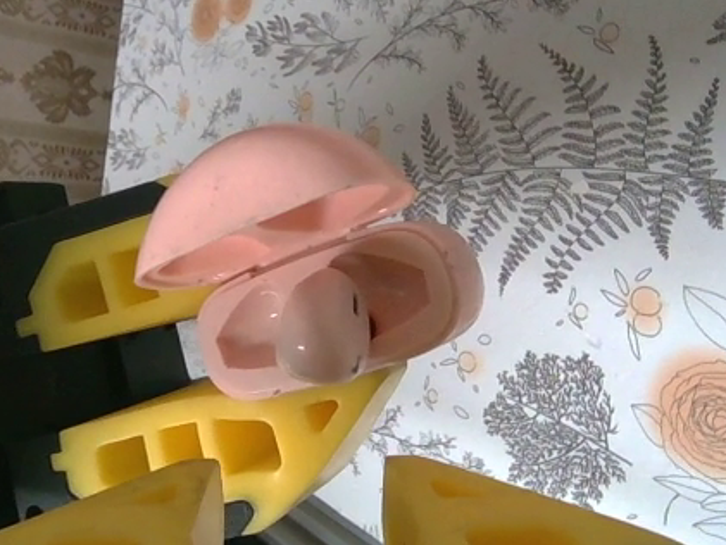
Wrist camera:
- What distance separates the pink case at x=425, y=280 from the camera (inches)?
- About 4.0 inches.
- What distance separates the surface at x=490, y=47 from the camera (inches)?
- About 11.5 inches.
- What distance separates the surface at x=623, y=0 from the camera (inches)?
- About 9.9 inches.
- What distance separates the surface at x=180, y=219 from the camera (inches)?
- About 3.8 inches.
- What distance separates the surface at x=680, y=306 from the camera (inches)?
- About 9.4 inches.
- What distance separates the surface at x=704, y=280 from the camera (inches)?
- About 9.2 inches.
